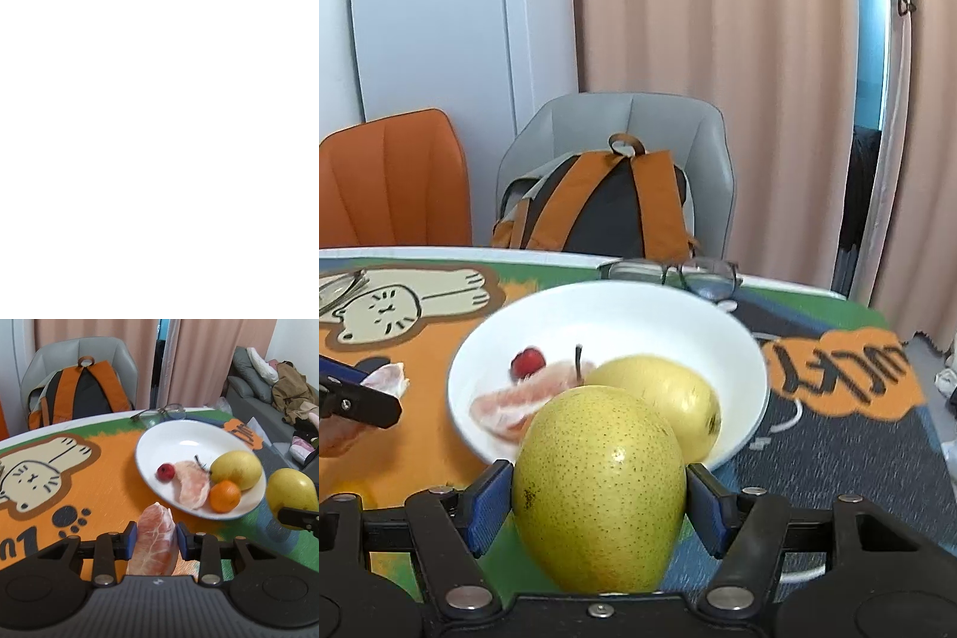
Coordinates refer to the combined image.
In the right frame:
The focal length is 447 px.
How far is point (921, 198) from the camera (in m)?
1.150
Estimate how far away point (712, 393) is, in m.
0.226
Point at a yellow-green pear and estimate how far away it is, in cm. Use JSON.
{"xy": [597, 482], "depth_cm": 11.3}
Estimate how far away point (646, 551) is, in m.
0.111
